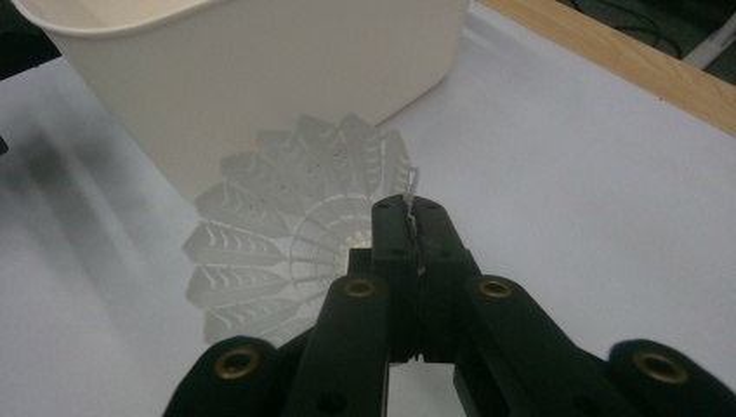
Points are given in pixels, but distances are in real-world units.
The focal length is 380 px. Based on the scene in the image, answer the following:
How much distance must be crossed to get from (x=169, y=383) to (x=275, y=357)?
189 millimetres

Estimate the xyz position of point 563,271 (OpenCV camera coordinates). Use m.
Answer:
(0.126, 0.041, 0.241)

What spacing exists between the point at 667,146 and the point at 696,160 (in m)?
0.022

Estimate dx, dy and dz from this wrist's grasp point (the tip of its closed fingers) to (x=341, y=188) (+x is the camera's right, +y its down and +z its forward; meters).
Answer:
(-0.021, -0.015, 0.059)

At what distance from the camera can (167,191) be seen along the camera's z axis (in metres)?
0.270

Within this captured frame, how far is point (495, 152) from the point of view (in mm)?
290

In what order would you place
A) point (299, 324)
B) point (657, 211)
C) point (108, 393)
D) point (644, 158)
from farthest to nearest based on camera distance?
point (644, 158) > point (657, 211) > point (108, 393) > point (299, 324)

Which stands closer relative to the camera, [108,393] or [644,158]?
[108,393]

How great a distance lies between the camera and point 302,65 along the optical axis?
19.2 cm

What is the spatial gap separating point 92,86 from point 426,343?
0.164 metres

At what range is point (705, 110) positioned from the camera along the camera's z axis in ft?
1.120

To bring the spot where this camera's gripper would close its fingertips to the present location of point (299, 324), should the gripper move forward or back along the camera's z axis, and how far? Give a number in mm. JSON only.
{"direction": "forward", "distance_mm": 43}

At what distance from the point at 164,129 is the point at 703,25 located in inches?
74.98

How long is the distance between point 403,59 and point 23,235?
0.924 ft

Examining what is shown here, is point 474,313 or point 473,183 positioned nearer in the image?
point 474,313

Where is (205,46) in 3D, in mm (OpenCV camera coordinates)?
(-65, -65, 150)

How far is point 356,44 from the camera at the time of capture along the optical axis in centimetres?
20.9

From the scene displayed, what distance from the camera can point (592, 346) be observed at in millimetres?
218

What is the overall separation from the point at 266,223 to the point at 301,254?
0.021m

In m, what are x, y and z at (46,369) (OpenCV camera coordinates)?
(-0.180, 0.091, 0.211)

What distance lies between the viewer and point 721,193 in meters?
0.271

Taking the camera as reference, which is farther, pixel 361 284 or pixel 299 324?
pixel 299 324

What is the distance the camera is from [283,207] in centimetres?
16.8

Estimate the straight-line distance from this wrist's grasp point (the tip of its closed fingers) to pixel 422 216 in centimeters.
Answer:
1.2

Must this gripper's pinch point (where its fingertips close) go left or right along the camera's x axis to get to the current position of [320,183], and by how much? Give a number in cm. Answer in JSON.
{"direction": "left", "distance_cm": 3.0}

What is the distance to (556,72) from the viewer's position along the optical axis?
33.7 cm

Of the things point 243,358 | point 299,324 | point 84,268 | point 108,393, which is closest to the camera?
point 243,358
